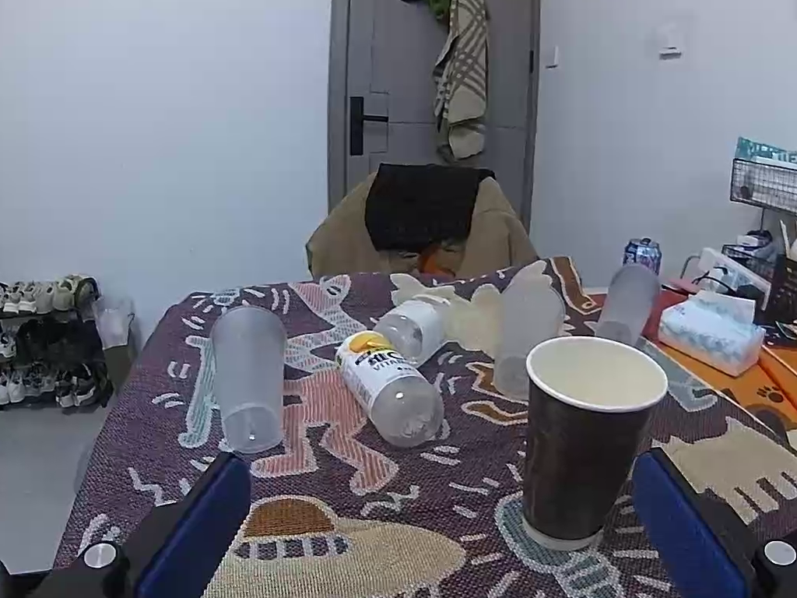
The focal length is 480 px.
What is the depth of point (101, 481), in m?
0.296
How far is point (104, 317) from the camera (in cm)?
158.7
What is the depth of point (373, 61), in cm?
168.3
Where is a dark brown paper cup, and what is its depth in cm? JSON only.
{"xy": [592, 388], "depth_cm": 27.8}
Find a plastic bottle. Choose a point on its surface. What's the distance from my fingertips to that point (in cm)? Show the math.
Where the fingertips would meet: at (437, 445), depth ≈ 13.1 cm
Plastic bottle: at (402, 403), depth ≈ 39.9 cm
Ahead = object depth - fingertip depth = 39.9 - 13.1 = 26.8 cm
Right of the fingertips ≈ -3.0 cm
Down from the fingertips ≈ 3.5 cm
Total distance = √(ahead² + right² + down²) = √(26.8² + (-3.0)² + 3.5²) = 27.2 cm
